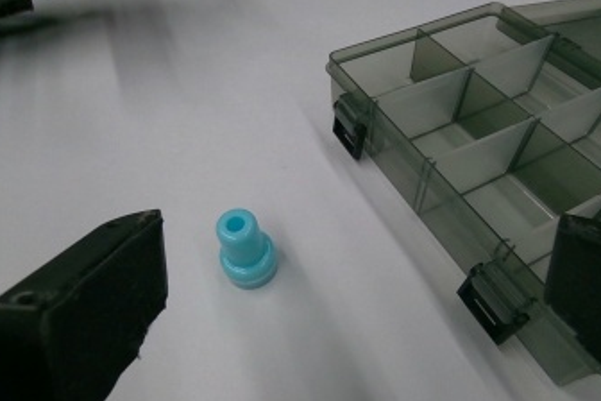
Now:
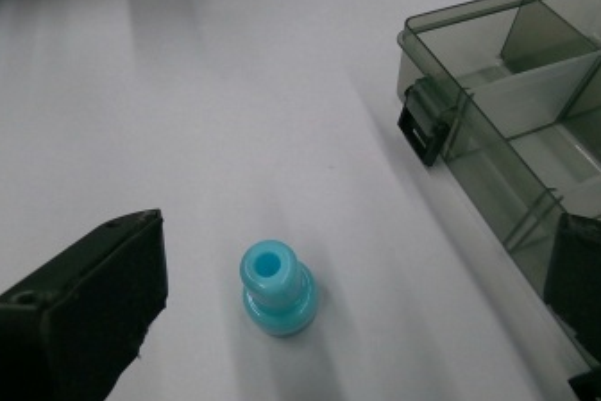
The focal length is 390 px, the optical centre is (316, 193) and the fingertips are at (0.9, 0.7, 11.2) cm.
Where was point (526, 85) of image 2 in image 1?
[418, 93]
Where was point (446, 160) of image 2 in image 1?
[370, 154]
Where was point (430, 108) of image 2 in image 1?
[350, 115]
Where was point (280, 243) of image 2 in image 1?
[244, 210]
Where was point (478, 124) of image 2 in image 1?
[383, 122]
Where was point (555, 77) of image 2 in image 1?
[439, 87]
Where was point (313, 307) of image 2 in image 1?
[273, 262]
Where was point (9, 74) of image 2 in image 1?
[16, 116]
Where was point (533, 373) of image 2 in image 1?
[436, 293]
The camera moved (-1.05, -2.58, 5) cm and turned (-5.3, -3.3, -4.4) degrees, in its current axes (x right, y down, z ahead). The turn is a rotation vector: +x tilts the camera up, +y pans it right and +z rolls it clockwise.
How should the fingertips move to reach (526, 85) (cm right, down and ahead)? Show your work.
Same point in image 1: (418, 93)
Lens distortion: small
Without the rotation = (418, 93) rotated by (5.3, 3.3, 4.4) degrees = (455, 61)
Parallax in x = 455 − 526 = -71 px
Pixels from centre = 455 − 316 = 139 px
Depth = (focal length × move right − pixels from centre × move ahead) ÷ parallax = (390 × (-1.05) − 139 × 5) ÷ (-71) = (-409.5 − 695) ÷ (-71) = -1104.5 ÷ (-71) = 15.6 cm
Right of the camera = (x − centre x) × depth ÷ focal length = (526 − 316) × 15.6 ÷ 390 = 8.4 cm
Down from the camera = (y − centre y) × depth ÷ focal length = (85 − 193) × 15.6 ÷ 390 = -4.3 cm
From the fingertips = (right, down, depth) − fingertips = (8.4, -4.3, 15.6) − (0.9, 0.7, 11.2) = (7.5, -5.0, 4.4) cm
Between the fingers? no
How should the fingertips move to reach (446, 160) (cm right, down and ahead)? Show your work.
Same point in image 1: (370, 154)
Lens distortion: small
Without the rotation = (370, 154) rotated by (5.3, 3.3, 4.4) degrees = (398, 122)
Parallax in x = 398 − 446 = -48 px
Pixels from centre = 398 − 316 = 82 px
Depth = (focal length × move right − pixels from centre × move ahead) ÷ parallax = (390 × (-1.05) − 82 × 5) ÷ (-48) = (-409.5 − 410) ÷ (-48) = -819.5 ÷ (-48) = 17.1 cm
Right of the camera = (x − centre x) × depth ÷ focal length = (446 − 316) × 17.1 ÷ 390 = 5.7 cm
Down from the camera = (y − centre y) × depth ÷ focal length = (160 − 193) × 17.1 ÷ 390 = -1.4 cm
From the fingertips = (right, down, depth) − fingertips = (5.7, -1.4, 17.1) − (0.9, 0.7, 11.2) = (4.8, -2.1, 5.9) cm
Between the fingers? no
